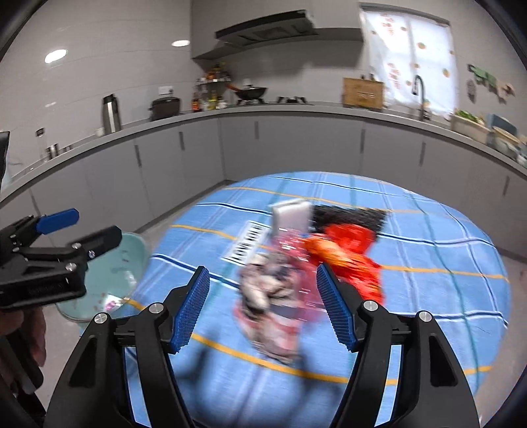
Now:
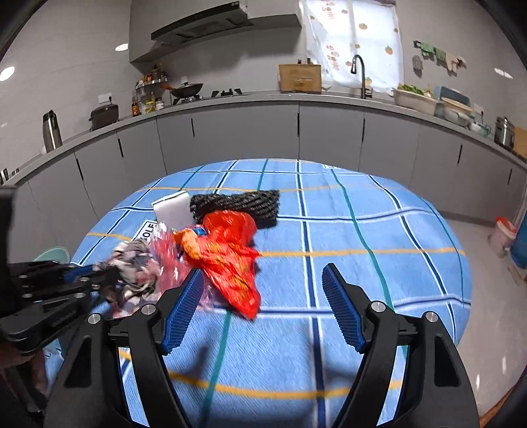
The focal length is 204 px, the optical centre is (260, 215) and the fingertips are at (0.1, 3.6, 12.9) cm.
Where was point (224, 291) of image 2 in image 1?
[364, 295]
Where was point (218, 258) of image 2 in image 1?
[363, 267]
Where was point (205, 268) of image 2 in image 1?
[345, 274]
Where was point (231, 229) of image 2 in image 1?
[359, 242]
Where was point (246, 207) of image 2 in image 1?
[362, 223]
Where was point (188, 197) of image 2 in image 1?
[310, 206]
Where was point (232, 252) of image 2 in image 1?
[367, 262]
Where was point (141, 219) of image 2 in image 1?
[241, 218]
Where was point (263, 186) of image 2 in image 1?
[359, 203]
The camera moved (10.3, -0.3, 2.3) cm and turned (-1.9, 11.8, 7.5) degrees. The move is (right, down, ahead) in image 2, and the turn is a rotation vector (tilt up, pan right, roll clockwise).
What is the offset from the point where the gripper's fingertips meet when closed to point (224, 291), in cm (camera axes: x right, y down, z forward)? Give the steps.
Match in image 1: (364, 295)
Lens distortion: too large to triangulate
Estimated depth ≈ 16.0 cm
Right of the camera ≈ -3.0 cm
Down from the camera ≈ 6.3 cm
From the fingertips = (right, down, depth) - fingertips = (-3.0, 6.3, 16.0) - (0.1, 3.6, 12.9) = (-3.1, 2.7, 3.1) cm
Would the fingertips close on that exact spot? no
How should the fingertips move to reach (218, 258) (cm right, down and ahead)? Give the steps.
Match in image 1: (363, 267)
Lens distortion: too large to triangulate
Estimated depth ≈ 17.2 cm
Right of the camera ≈ -3.7 cm
Down from the camera ≈ 3.7 cm
From the fingertips = (right, down, depth) - fingertips = (-3.7, 3.7, 17.2) - (0.1, 3.6, 12.9) = (-3.8, 0.1, 4.3) cm
Would the fingertips close on that exact spot? no
